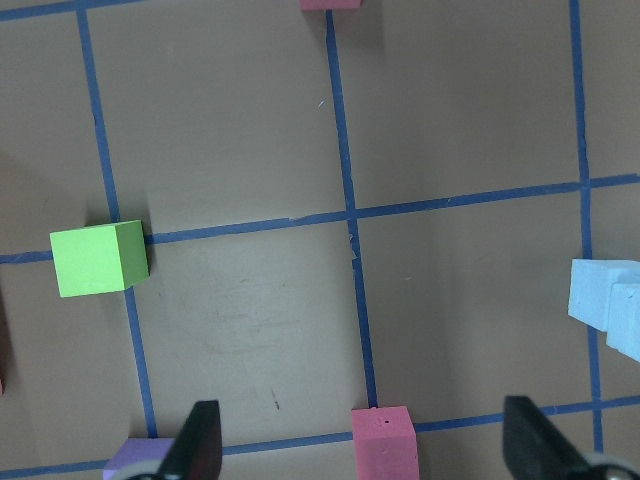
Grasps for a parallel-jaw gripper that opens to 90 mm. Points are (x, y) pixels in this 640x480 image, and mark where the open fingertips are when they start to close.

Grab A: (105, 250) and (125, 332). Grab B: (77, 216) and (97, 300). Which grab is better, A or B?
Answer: B

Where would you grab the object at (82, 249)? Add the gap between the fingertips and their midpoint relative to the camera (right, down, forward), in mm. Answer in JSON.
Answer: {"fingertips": [[101, 211], [103, 300]], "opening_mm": 87, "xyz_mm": [-214, 14, 451]}

